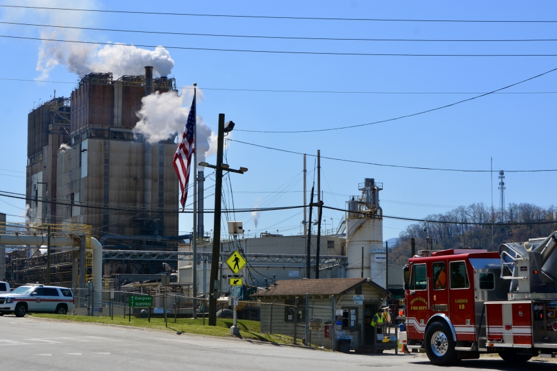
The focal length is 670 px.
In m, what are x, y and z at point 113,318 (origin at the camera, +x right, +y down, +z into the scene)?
(-8.34, 6.72, 33.94)

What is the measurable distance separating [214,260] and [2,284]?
17781mm

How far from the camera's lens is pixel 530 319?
1503 cm

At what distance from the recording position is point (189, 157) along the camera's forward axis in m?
33.1

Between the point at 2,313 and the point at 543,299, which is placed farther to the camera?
the point at 2,313

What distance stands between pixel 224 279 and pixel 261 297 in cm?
3798

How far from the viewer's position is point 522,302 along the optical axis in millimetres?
15227

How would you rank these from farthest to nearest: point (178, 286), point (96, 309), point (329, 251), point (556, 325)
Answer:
1. point (329, 251)
2. point (178, 286)
3. point (96, 309)
4. point (556, 325)

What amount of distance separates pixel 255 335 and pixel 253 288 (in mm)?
30322

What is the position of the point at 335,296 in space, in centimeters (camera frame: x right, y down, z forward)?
(272, 527, 3186)

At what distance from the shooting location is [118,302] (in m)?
51.4

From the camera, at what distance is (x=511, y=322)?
1544 cm

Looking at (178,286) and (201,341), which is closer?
(201,341)

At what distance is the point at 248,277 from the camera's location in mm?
74250

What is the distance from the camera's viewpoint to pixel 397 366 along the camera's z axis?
54.6 feet

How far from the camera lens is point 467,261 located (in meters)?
17.0

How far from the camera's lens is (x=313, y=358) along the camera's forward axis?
59.1ft

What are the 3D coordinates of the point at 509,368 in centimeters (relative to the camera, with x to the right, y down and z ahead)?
(566, 449, 1647)

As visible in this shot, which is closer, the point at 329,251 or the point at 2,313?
the point at 2,313

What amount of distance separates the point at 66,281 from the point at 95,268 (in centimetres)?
1312

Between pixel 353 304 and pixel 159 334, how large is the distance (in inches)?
438

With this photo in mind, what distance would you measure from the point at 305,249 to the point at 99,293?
32169 mm

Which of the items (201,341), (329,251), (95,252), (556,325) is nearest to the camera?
(556,325)
